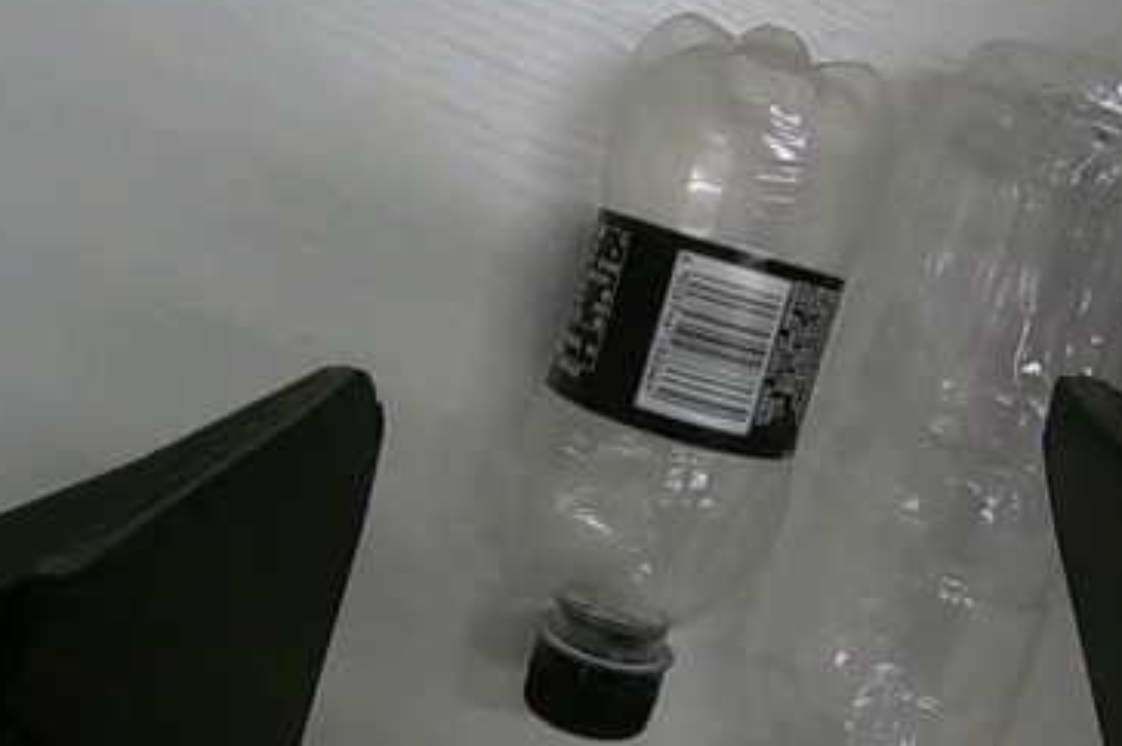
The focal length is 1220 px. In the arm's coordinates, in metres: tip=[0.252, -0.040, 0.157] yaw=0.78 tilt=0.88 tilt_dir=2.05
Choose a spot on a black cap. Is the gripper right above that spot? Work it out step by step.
Black cap: at (596, 701)
Where the gripper would land: (519, 302)
Gap right in the image ≈ 0.010 m
Gap up in the image ≈ -0.083 m
Image right, in the arm's axes = (cos(yaw), sin(yaw)) = (cos(0.78), sin(0.78)) = (0.711, 0.703)
Image up, in the arm's axes = (-sin(yaw), cos(yaw)) = (-0.703, 0.711)
Move = gap right * image right + gap up * image up = 0.010 * (0.711, 0.703) + (-0.083) * (-0.703, 0.711) = (0.065, -0.052) m
New position = tip + move = (0.252, -0.040) + (0.065, -0.052) = (0.317, -0.092) m
Length of the move = sqrt(0.065^2 + (-0.052)^2) = 0.083 m
Lined up (within 0.02 m)? 0.083 >= 0.02, so no
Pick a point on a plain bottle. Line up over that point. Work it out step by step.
Plain bottle: at (747, 146)
Where the gripper would land: (519, 302)
Gap right in the image ≈ 0.038 m
Gap up in the image ≈ 0.036 m
Image right, in the arm's axes = (cos(yaw), sin(yaw)) = (cos(0.78), sin(0.78)) = (0.711, 0.703)
Image up, in the arm's axes = (-sin(yaw), cos(yaw)) = (-0.703, 0.711)
Move = gap right * image right + gap up * image up = 0.038 * (0.711, 0.703) + 0.036 * (-0.703, 0.711) = (0.002, 0.052) m
New position = tip + move = (0.252, -0.040) + (0.002, 0.052) = (0.254, 0.012) m
Length of the move = sqrt(0.002^2 + 0.052^2) = 0.052 m
Already lined up (within 0.02 m)? 0.052 >= 0.02, so no
